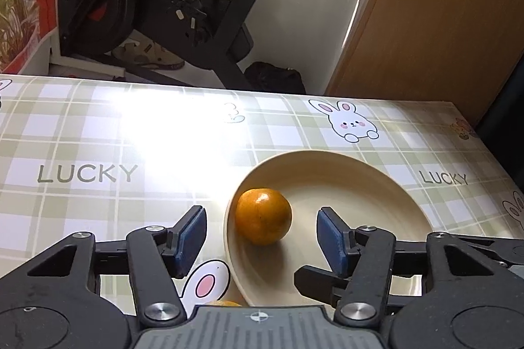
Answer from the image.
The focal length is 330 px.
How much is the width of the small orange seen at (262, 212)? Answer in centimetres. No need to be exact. 4 centimetres
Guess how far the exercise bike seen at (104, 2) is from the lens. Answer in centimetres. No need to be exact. 92 centimetres
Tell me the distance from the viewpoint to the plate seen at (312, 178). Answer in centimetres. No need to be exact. 30 centimetres
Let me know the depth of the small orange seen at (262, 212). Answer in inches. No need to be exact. 9 inches
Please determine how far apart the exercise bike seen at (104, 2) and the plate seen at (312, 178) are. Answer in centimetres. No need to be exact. 94 centimetres
